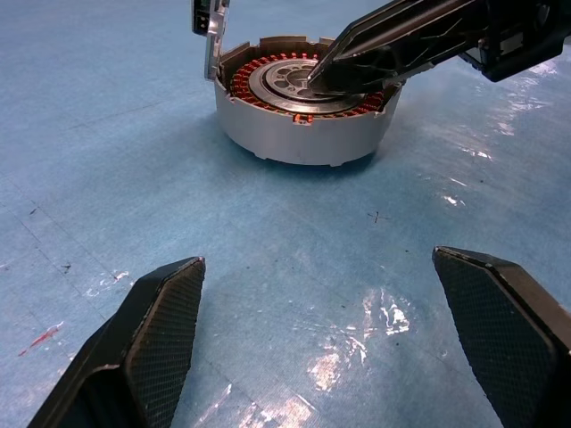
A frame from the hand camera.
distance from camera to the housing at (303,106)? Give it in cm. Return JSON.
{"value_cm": 15.1}
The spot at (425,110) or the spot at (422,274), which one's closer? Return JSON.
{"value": "spot at (422,274)"}
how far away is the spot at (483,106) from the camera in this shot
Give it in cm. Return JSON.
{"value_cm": 23.2}
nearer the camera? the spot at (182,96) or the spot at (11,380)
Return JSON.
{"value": "spot at (11,380)"}
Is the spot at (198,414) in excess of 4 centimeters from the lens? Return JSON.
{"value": true}
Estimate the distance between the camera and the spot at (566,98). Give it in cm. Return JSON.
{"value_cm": 26.1}
